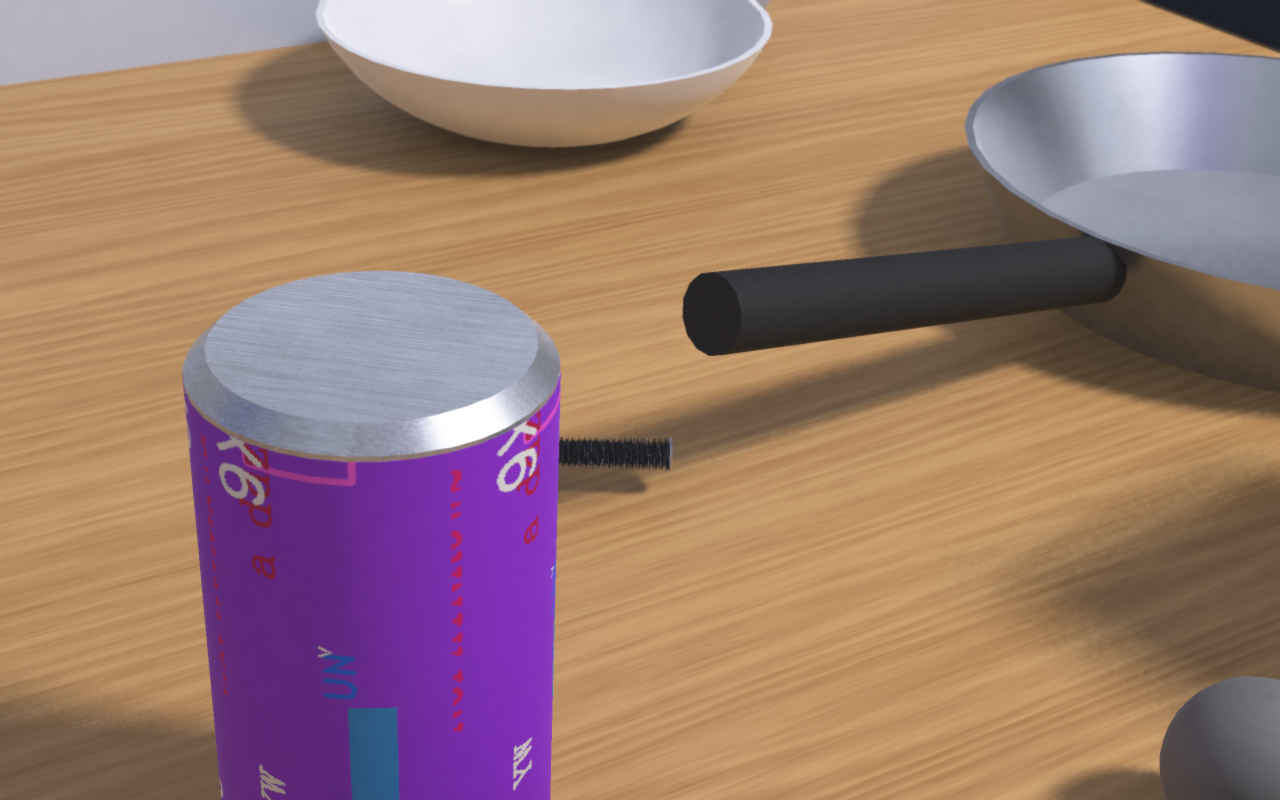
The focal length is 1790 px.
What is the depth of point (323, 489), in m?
0.29
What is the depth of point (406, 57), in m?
0.79
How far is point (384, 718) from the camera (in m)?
0.31
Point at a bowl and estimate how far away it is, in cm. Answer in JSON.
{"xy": [547, 59], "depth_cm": 81.6}
